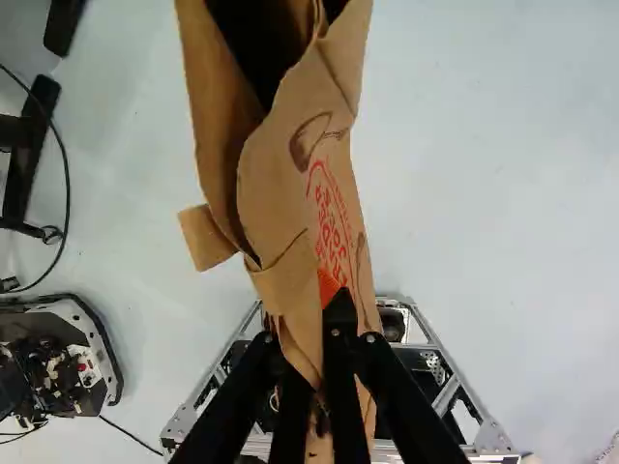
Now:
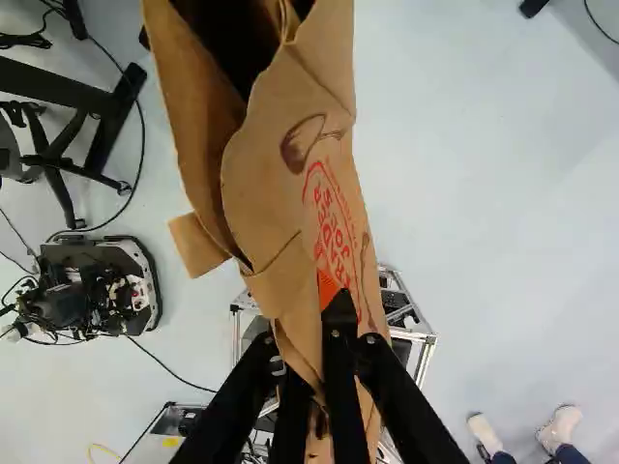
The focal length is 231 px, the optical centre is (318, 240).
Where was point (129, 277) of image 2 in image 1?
[70, 349]
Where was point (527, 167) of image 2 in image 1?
[567, 149]
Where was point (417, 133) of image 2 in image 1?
[420, 120]
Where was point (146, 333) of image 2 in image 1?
[108, 409]
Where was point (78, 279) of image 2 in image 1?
[11, 356]
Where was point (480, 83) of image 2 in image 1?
[495, 45]
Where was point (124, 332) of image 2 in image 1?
[79, 412]
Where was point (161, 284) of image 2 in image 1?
[115, 349]
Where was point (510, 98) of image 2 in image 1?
[536, 61]
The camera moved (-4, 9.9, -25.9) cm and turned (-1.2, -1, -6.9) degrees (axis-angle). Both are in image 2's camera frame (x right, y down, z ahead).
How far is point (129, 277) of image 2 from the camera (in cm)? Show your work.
Match in image 1: (70, 349)
Lens distortion: too large to triangulate
Depth by eye ≈ 113.9 cm
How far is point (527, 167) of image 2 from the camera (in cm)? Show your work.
Match in image 1: (567, 149)
Lens distortion: too large to triangulate
Depth by eye ≈ 94.6 cm
